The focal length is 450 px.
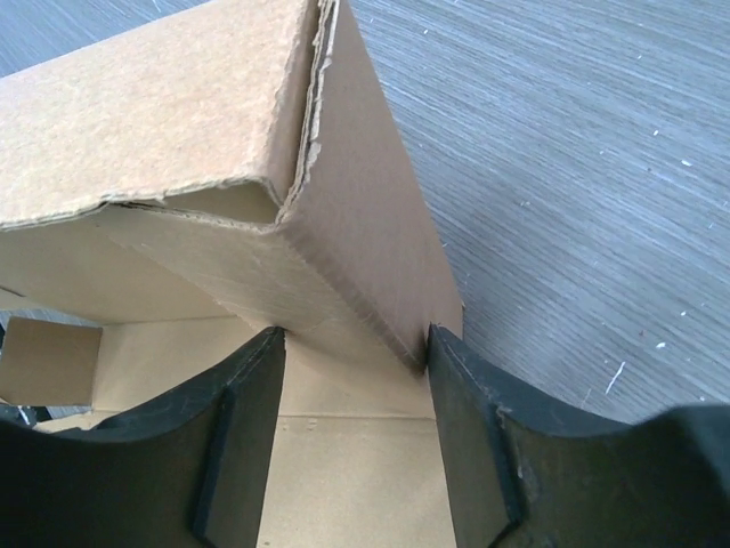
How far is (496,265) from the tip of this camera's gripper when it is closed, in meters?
0.12

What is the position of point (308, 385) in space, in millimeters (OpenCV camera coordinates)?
(-29, 60, 255)

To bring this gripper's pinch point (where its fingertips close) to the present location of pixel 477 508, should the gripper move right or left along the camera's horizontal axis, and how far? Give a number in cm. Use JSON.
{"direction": "right", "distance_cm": 2.5}

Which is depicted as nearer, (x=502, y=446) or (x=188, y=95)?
(x=502, y=446)

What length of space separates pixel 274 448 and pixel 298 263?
0.20 m

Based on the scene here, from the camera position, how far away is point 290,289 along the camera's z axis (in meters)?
0.11

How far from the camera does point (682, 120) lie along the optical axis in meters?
0.22

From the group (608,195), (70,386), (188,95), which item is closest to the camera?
(188,95)

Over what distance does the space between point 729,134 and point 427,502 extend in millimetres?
229

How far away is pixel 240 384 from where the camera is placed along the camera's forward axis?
95 millimetres

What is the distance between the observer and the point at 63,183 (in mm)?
101

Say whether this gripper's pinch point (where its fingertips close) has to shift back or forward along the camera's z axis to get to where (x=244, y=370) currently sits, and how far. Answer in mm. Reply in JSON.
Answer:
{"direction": "back", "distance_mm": 46}

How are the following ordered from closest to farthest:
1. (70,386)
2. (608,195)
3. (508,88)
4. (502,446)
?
(502,446), (608,195), (508,88), (70,386)

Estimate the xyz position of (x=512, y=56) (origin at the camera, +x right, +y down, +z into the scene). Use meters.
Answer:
(0.091, -0.131, 0.262)

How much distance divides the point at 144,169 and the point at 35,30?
0.53 meters

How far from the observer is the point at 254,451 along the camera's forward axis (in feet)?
0.35

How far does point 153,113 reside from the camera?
0.10 m

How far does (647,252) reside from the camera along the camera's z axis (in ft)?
0.69

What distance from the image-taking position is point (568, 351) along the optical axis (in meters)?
0.21

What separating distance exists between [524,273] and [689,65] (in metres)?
0.14

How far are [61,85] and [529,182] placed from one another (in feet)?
0.69

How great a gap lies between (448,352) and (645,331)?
0.463 ft

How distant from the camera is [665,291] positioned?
0.20m

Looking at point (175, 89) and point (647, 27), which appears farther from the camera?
point (647, 27)

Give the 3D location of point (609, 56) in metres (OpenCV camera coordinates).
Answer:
(0.137, -0.121, 0.242)

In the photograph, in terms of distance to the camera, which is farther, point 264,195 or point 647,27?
point 647,27

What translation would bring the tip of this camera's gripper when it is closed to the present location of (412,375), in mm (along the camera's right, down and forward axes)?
(20, 15, 2)
